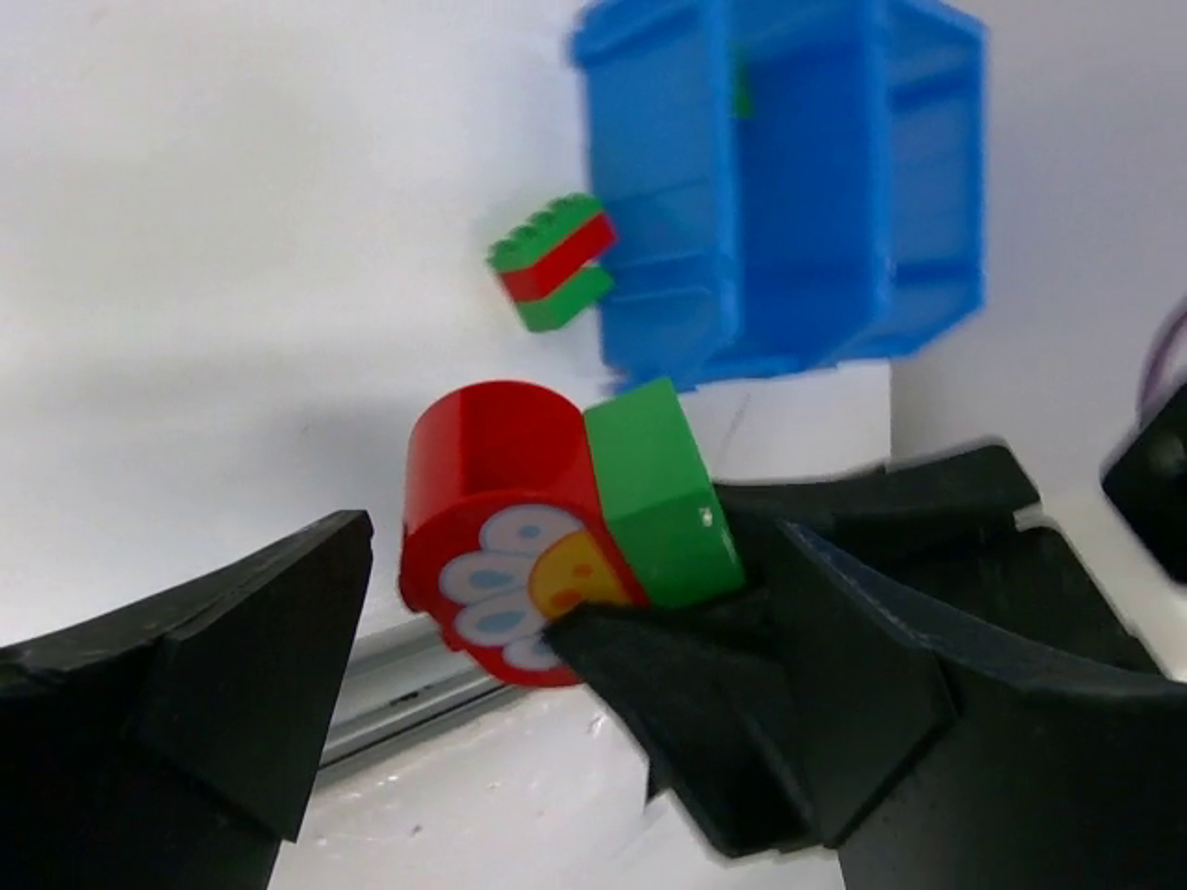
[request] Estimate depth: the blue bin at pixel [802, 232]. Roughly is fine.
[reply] ~48cm
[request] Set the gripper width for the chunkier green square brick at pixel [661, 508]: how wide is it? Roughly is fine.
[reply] ~2cm
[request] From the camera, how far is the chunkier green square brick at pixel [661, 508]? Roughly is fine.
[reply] ~13cm
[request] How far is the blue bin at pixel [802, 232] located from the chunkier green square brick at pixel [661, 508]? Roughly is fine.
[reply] ~40cm
